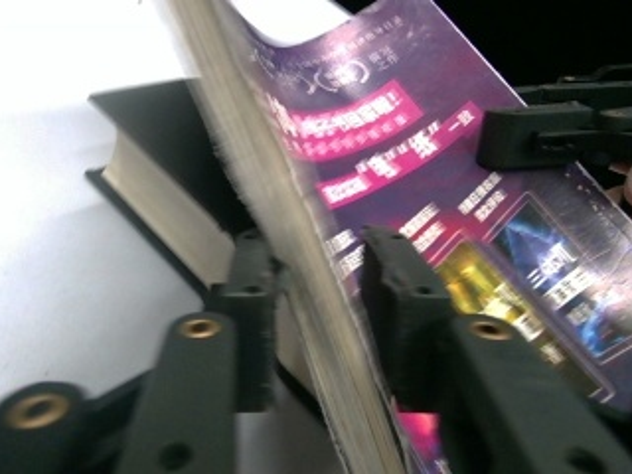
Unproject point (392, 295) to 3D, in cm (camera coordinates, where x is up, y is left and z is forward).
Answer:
(-1.1, -1.4, 8.2)

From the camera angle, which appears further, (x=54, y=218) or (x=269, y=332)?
(x=54, y=218)

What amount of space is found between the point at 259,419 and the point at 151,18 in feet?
0.814

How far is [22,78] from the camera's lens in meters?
0.176

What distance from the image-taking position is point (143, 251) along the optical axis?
149 mm

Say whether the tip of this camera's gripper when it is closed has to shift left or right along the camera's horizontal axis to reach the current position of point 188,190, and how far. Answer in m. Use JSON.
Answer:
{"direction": "left", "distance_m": 0.037}

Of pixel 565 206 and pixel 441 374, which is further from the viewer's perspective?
pixel 565 206

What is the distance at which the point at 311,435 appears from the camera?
13.5 cm

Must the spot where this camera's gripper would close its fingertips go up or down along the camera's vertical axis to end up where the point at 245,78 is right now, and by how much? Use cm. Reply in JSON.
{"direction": "up", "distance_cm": 4.1}

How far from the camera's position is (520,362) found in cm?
6.5

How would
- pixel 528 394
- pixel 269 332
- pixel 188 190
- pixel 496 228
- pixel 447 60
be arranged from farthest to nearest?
pixel 447 60 → pixel 496 228 → pixel 188 190 → pixel 269 332 → pixel 528 394

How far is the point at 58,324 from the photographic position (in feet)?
0.389

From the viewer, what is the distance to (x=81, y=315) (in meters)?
0.124

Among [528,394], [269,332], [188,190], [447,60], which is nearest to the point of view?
[528,394]

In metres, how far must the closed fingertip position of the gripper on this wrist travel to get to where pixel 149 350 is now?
0.059

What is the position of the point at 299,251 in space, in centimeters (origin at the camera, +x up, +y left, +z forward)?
(-0.3, 0.4, 9.3)

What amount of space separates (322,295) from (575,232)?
132 mm

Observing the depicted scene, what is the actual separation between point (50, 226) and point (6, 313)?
3.5 centimetres

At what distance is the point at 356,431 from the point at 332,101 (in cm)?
14.3

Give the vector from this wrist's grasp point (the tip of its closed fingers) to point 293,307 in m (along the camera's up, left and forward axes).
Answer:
(-0.008, 0.004, -0.018)

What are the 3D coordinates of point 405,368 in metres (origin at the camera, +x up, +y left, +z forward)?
(-0.024, -0.016, 0.081)

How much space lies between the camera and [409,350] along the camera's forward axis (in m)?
0.080

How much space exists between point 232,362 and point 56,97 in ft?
0.568

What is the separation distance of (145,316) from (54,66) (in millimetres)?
138

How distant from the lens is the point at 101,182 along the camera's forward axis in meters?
0.159

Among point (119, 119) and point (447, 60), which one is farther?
point (447, 60)

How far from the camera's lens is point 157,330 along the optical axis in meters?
0.133
